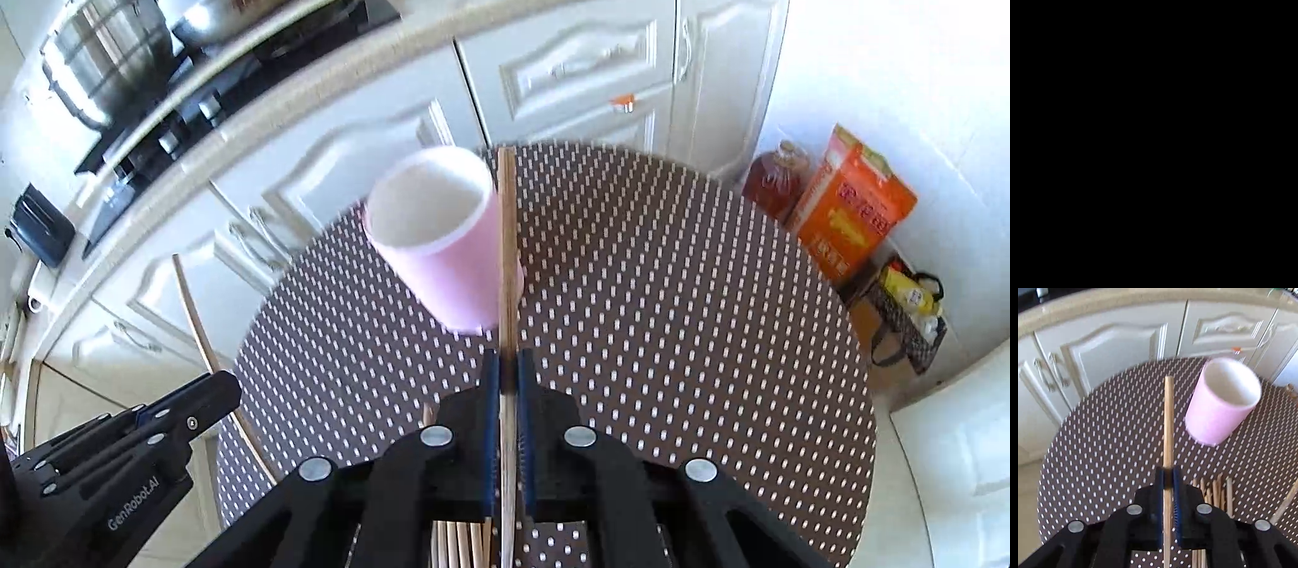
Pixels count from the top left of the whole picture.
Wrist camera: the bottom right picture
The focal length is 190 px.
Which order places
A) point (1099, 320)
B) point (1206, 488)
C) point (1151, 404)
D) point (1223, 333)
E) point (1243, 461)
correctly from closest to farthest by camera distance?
point (1206, 488) → point (1243, 461) → point (1151, 404) → point (1099, 320) → point (1223, 333)

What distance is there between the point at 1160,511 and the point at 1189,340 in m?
0.586

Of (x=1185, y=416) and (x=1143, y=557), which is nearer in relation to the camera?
(x=1143, y=557)

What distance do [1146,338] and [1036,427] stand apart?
55.0 cm

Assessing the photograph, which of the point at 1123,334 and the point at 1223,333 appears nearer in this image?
the point at 1123,334

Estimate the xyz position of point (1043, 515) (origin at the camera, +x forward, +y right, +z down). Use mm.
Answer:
(217, -169, 128)

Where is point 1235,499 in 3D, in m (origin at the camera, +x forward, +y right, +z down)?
(0.250, 0.115, 0.108)

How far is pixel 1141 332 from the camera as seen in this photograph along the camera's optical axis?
0.469m

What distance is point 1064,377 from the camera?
0.501 m

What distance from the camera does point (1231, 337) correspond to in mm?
599

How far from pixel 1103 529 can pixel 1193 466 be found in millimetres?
222

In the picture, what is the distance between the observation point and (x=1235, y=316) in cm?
50.9

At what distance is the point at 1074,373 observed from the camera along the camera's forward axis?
508mm

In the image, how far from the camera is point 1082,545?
0.177 feet

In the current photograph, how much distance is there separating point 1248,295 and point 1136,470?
0.583 meters

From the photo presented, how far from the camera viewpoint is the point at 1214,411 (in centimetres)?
21.3

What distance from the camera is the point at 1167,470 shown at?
11.2cm
